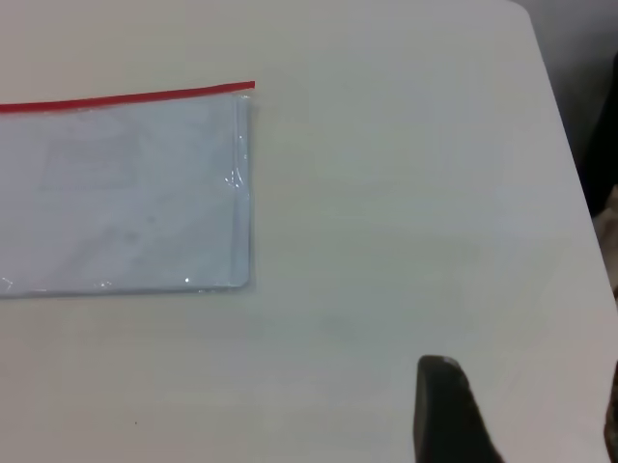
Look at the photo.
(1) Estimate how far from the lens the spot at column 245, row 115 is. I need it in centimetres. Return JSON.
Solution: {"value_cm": 62.2}
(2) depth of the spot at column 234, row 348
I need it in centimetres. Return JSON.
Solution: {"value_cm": 49.0}
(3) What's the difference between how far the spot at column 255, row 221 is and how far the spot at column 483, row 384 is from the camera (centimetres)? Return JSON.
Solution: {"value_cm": 8.0}
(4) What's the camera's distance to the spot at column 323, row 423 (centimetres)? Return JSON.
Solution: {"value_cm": 45.9}
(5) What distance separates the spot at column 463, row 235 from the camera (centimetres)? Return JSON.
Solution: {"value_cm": 54.1}
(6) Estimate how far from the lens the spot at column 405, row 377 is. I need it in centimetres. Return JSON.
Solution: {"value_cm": 47.6}
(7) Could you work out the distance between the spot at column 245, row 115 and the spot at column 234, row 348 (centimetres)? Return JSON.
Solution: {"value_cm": 25.8}
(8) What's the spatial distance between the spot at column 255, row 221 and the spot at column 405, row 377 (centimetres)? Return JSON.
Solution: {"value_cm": 19.7}
